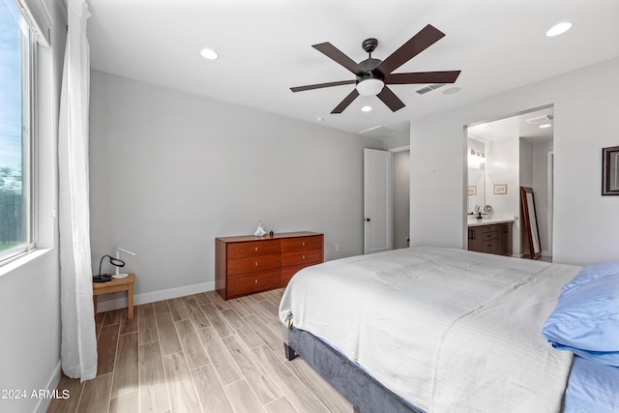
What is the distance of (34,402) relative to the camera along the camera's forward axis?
134 centimetres

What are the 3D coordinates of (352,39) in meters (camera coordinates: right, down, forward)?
(0.37, -1.46, 2.21)

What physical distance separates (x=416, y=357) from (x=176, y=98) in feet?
12.1

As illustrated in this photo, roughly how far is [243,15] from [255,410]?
2.71 meters

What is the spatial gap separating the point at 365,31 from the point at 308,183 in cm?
267

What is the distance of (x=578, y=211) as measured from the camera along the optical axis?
105 inches

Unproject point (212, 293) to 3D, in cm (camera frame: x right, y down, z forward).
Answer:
(-131, 117, 341)

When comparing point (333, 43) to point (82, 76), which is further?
point (333, 43)

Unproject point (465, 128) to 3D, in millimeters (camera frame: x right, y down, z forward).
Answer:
(2236, -1121, 3625)

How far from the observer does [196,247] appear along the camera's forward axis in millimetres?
3402

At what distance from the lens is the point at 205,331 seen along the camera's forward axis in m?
2.42

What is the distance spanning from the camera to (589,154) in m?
2.60

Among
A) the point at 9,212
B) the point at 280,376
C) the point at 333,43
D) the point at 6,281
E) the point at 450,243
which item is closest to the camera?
the point at 6,281

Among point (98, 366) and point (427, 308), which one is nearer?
point (427, 308)

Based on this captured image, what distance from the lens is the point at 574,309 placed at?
94cm

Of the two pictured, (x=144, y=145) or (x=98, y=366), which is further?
(x=144, y=145)

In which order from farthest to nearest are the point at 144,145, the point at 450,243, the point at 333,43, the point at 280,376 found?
the point at 450,243 > the point at 144,145 > the point at 333,43 > the point at 280,376

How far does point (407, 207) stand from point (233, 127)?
14.0 feet

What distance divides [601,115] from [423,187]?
1973mm

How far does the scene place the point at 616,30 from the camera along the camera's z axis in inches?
82.0

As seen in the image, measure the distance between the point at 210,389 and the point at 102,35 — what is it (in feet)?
9.72

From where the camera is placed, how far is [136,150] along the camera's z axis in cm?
301

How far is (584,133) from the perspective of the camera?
8.63 feet
